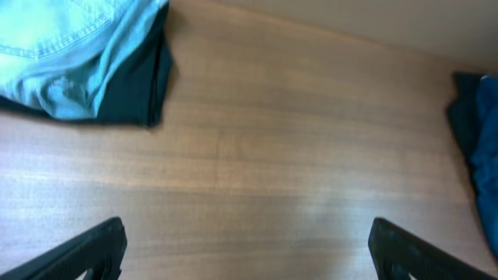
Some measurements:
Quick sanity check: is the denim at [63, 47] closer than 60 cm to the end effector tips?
Yes

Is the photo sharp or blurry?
Somewhat blurry

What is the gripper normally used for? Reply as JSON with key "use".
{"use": "grasping objects"}

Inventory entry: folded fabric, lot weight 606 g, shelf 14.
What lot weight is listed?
606 g

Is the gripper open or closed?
Open

